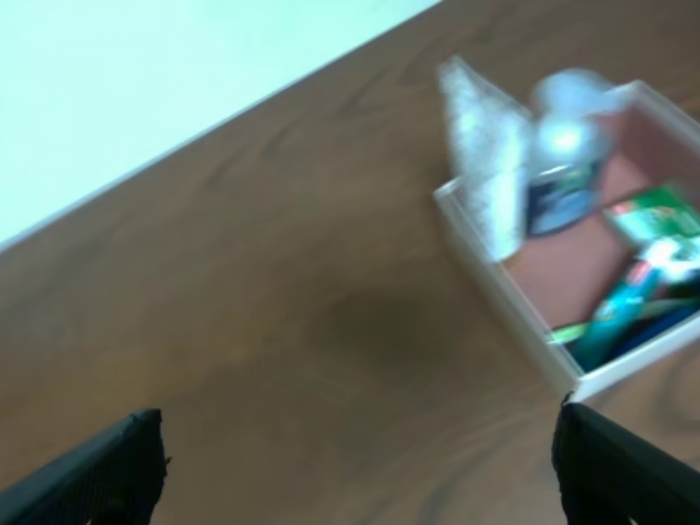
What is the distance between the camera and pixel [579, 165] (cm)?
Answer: Its depth is about 36.8 cm.
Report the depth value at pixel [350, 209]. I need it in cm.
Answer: 53.6 cm, roughly.
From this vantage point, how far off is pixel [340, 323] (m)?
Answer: That's 0.476 m.
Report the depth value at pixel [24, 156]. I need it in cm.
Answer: Somewhere near 59.5 cm.
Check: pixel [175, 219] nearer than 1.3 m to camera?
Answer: Yep.
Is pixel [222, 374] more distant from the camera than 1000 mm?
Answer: Nope.
